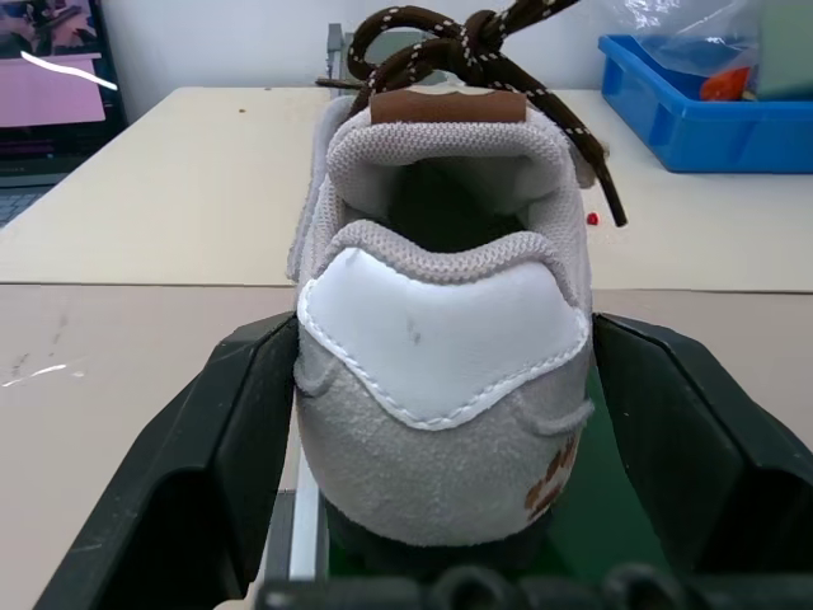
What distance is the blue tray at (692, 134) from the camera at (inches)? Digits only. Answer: 15.3
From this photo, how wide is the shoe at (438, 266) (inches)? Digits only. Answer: 2.1
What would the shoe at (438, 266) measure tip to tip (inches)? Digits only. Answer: 3.1
